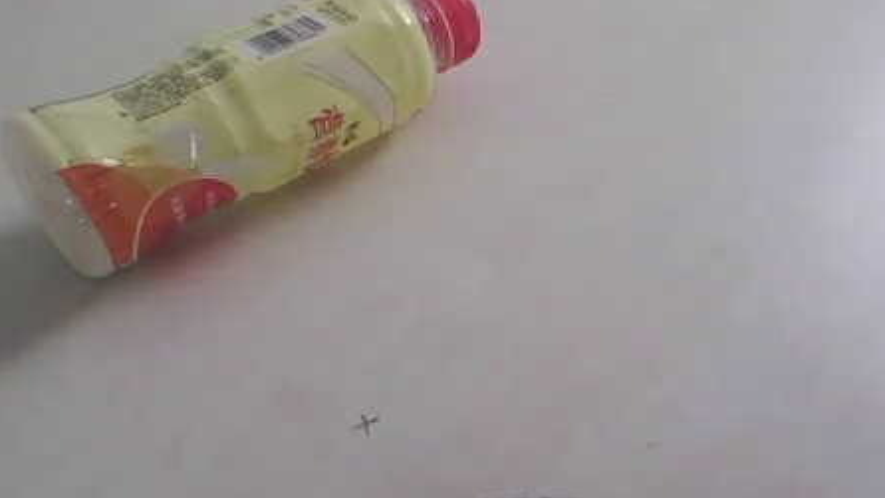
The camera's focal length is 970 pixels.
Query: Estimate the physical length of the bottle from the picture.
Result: 0.203 m.
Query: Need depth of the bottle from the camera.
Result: 0.369 m.
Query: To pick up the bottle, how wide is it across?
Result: 0.060 m.
